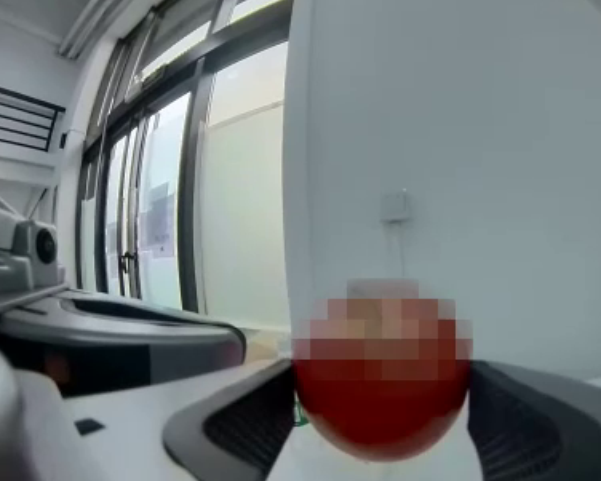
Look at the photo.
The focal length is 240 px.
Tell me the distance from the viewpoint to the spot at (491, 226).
49.9 cm
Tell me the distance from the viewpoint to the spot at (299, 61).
80.8 cm
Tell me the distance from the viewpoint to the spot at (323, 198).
75.0 cm
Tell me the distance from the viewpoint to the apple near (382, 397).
6.5 cm
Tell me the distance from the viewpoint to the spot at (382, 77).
65.7 cm
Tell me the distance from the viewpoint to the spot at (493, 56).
47.6 cm
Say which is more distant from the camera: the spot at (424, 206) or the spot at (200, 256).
the spot at (200, 256)
